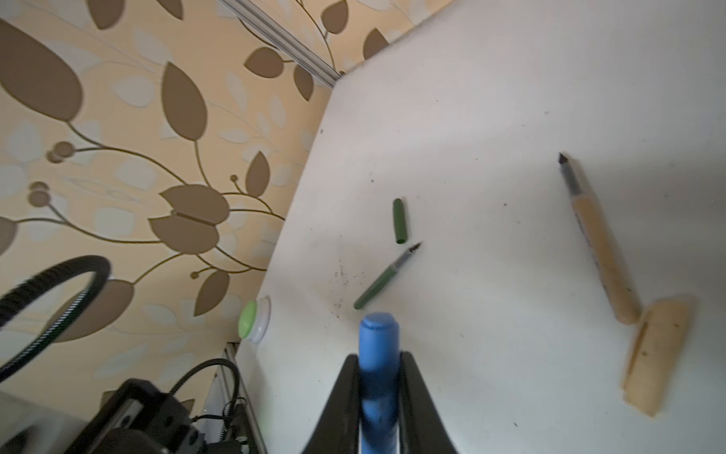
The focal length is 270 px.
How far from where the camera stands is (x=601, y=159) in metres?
0.188

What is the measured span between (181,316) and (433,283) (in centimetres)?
64.2

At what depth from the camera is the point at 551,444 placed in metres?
0.168

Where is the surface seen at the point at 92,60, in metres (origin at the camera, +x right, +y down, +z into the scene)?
(-0.511, -0.297, 0.529)

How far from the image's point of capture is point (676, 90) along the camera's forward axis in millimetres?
164

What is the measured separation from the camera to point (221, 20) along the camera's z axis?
2.066 ft

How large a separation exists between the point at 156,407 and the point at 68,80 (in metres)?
0.630

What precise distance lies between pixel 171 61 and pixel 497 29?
2.136ft

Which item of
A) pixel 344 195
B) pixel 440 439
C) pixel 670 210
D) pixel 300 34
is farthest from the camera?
pixel 300 34

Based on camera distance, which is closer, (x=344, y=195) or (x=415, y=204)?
(x=415, y=204)

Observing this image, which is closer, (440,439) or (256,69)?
(440,439)

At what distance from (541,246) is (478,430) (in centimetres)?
14.1

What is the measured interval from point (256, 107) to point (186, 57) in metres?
0.161

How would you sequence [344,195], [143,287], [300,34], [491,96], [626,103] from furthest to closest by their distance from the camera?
[300,34], [143,287], [344,195], [491,96], [626,103]

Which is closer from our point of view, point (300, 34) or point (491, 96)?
point (491, 96)

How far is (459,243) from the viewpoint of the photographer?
264mm

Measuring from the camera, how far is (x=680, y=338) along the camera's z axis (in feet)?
0.440

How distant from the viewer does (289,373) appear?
443 millimetres

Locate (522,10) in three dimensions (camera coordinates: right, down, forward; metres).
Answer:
(0.186, -0.236, 0.290)

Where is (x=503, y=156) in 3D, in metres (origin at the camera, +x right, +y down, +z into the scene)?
(0.140, -0.066, 0.254)

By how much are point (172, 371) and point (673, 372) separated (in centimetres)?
83.8

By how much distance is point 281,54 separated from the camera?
2.329 feet

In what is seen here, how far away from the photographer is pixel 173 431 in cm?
20.1
